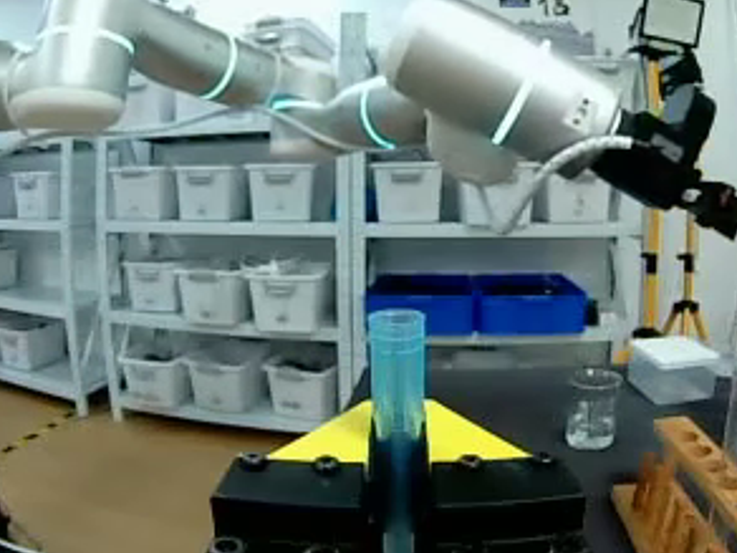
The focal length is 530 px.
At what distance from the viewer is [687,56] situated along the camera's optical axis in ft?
5.701

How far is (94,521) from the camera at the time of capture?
150.3 centimetres

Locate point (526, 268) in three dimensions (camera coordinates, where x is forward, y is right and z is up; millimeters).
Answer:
(2489, 756, 29)

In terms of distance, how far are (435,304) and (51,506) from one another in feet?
5.343

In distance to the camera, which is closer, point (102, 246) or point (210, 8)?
point (102, 246)

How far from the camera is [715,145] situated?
7.360 feet

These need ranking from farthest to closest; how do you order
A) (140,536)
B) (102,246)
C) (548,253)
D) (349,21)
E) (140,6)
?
1. (548,253)
2. (102,246)
3. (349,21)
4. (140,536)
5. (140,6)

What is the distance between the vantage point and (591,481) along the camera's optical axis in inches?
19.42

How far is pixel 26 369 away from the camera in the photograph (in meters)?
2.506

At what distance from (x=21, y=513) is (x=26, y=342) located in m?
1.311

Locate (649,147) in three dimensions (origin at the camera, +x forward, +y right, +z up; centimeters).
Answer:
(37.7, 22.6, 9.9)

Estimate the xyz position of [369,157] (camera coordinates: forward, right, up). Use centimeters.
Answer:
(234.6, 0.3, 53.0)

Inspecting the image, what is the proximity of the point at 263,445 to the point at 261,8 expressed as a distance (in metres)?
2.163

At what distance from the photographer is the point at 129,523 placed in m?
1.531

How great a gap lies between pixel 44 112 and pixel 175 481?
67.67 inches

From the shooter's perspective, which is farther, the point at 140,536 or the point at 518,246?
the point at 518,246

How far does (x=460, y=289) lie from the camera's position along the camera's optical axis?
7.584ft

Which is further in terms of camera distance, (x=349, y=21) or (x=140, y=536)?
(x=349, y=21)

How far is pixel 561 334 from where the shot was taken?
191.5 cm

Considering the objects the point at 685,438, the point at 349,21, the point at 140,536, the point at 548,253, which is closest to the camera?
the point at 685,438

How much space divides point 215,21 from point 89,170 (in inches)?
41.33

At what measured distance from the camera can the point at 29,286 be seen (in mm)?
2806

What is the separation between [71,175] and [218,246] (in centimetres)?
82.6
